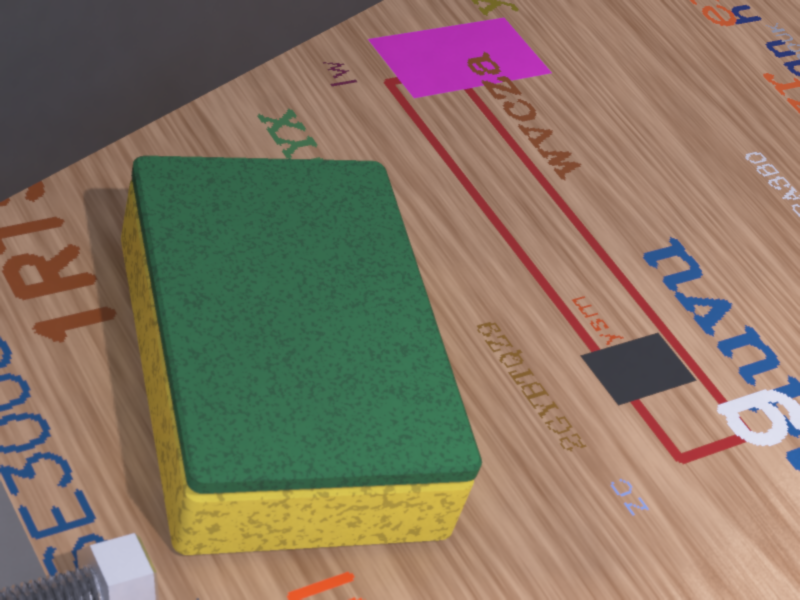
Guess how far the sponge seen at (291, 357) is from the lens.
Approximately 37.9 centimetres
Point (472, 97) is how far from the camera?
Approximately 51.6 centimetres
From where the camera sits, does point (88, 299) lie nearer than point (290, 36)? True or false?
True
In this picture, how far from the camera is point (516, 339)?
Approximately 44.5 centimetres
